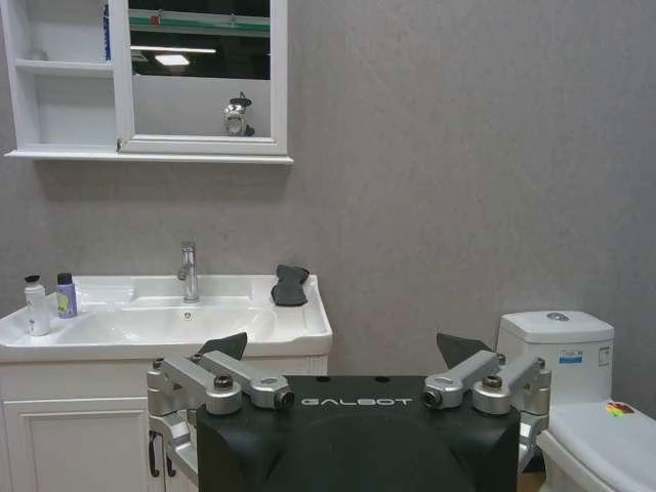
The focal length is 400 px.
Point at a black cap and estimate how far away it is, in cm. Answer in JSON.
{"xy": [33, 279], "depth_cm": 93.5}
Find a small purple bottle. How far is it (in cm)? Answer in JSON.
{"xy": [67, 295], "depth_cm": 107.7}
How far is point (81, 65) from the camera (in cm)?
108.6
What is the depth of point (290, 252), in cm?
133.6
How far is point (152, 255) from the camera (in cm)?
128.9
